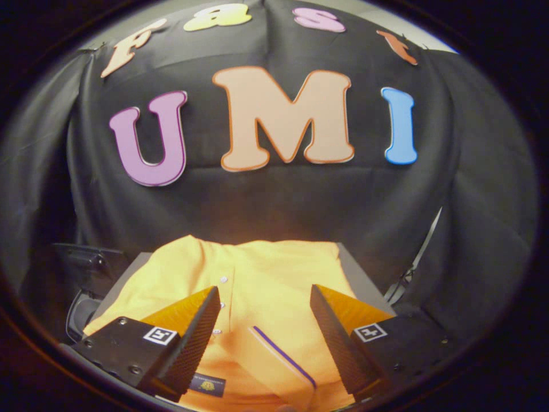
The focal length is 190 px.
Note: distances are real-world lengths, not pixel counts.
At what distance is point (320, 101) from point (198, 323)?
48.9cm

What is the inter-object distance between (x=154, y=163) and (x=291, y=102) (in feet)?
1.379

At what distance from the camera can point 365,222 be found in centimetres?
52.8

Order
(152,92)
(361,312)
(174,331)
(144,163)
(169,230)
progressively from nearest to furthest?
(174,331) → (361,312) → (152,92) → (144,163) → (169,230)

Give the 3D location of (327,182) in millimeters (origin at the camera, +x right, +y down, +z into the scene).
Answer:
(139, -71, 477)

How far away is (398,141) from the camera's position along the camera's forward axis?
1.357 feet

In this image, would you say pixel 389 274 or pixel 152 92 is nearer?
pixel 152 92

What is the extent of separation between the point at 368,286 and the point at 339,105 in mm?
437

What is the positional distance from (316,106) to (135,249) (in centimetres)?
81.0

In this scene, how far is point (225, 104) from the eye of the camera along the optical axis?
0.372 meters

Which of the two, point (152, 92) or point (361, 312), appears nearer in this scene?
point (361, 312)

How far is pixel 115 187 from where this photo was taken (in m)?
0.479

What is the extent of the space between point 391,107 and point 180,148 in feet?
1.926

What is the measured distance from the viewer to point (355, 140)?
1.385 ft

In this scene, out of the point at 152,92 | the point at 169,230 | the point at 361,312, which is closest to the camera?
the point at 361,312

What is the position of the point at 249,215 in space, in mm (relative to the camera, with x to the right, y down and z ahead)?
(-71, 30, 522)

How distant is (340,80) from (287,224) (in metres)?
0.480

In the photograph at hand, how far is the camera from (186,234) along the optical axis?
54.9cm

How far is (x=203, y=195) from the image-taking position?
49.8cm

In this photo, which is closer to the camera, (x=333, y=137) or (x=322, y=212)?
(x=333, y=137)

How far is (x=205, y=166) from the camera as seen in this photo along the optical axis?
456 millimetres

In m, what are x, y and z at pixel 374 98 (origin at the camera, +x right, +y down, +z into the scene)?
(0.265, -0.329, 0.364)
